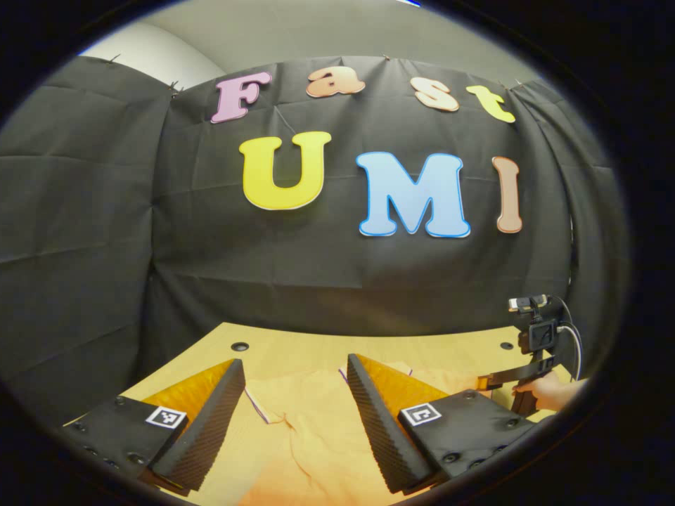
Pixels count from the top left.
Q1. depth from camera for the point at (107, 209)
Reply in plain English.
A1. The camera depth at the point at (107, 209) is 55.8 cm.

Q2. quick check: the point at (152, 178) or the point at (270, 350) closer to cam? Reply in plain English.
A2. Measured from the camera, the closer of the point at (152, 178) and the point at (270, 350) is the point at (270, 350).

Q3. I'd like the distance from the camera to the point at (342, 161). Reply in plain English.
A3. Seen from the camera, the point at (342, 161) lies at a depth of 77.0 cm.

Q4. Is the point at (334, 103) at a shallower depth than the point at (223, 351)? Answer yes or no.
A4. No

